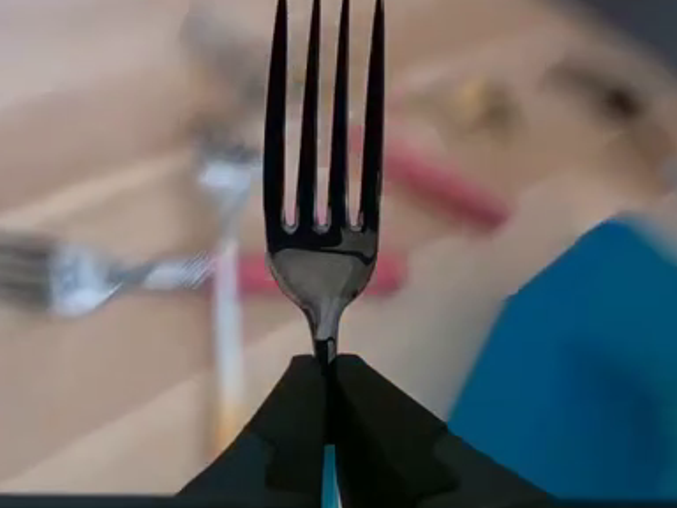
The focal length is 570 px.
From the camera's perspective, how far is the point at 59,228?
0.223m

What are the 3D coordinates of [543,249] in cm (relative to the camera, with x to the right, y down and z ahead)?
(11.2, -0.2, 33.0)

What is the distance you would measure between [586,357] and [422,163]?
0.131 meters

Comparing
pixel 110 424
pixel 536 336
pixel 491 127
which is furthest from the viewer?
pixel 491 127

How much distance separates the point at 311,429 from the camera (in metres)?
0.073

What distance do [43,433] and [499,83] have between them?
0.330 m

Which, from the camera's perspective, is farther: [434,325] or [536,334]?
[536,334]

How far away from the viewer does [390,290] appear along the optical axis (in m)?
0.273

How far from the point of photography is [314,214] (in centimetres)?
11.1

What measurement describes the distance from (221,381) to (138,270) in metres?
0.058

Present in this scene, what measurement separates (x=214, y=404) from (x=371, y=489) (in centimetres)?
15.6

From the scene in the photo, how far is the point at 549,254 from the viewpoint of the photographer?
0.330 m

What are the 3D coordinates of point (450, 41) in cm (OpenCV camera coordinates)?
(7.0, -13.6, 38.2)

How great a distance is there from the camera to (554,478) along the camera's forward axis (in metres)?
0.266

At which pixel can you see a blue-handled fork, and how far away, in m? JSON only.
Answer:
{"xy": [321, 276], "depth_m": 0.110}

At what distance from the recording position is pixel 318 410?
0.259 ft

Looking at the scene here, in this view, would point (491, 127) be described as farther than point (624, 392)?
Yes

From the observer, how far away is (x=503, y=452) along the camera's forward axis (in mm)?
260
